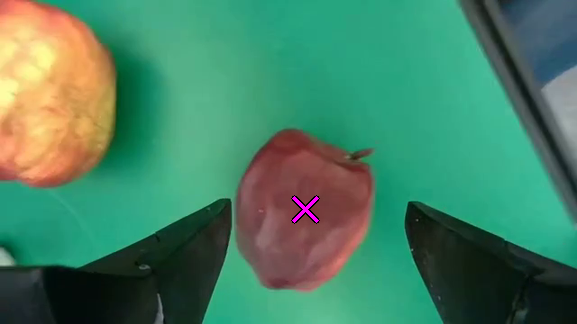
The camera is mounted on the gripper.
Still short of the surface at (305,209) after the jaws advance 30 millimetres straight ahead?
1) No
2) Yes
1) No
